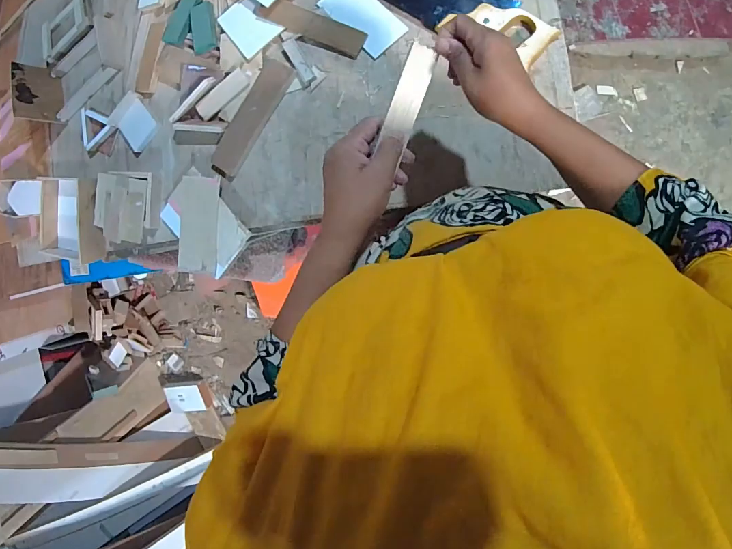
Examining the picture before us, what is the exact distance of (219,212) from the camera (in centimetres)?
58.6

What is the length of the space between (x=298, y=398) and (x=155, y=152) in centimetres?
54.4

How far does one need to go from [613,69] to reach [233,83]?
3.760ft

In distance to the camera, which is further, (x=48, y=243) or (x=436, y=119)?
(x=48, y=243)

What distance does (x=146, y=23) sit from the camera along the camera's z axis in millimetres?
565

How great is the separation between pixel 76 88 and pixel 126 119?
190 mm

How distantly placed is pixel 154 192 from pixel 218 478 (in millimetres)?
515

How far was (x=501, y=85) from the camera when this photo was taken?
1.027ft

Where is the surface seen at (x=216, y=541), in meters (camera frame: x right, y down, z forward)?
(-0.092, 0.157, 0.200)

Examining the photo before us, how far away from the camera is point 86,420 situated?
117.1 centimetres

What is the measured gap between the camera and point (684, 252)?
26.0cm

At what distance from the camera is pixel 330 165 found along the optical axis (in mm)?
376

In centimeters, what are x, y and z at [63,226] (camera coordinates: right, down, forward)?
(-60.6, -7.9, 67.4)

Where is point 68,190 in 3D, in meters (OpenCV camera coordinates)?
(-0.596, -0.148, 0.668)

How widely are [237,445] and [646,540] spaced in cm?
23.7

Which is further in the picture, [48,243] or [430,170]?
[48,243]

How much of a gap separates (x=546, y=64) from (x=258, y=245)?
0.528 m

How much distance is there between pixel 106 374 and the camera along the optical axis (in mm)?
1349

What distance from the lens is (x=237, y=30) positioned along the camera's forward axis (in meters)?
0.539

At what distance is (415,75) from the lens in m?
0.360
